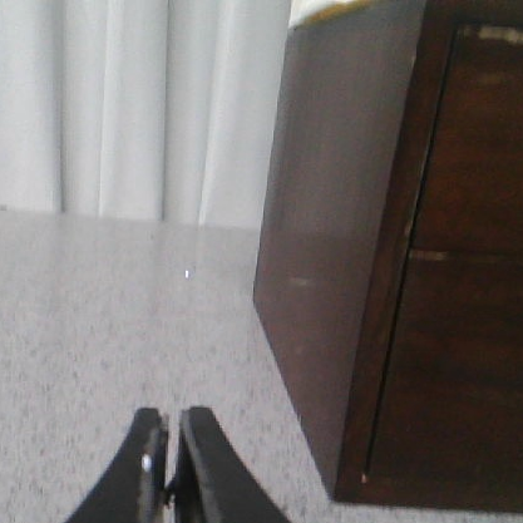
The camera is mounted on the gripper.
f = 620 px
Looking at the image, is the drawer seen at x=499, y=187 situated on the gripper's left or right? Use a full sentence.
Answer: In this image, the drawer seen at x=499, y=187 sits on the gripper's right.
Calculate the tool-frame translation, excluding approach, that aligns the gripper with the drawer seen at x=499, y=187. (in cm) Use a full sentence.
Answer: It's 12.3 cm right and 2.1 cm up in the gripper's frame.
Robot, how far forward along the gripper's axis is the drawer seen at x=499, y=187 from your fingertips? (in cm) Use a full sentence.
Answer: The drawer seen at x=499, y=187 lies ahead of the gripper tips, along the gripper axis, by 13.0 cm.
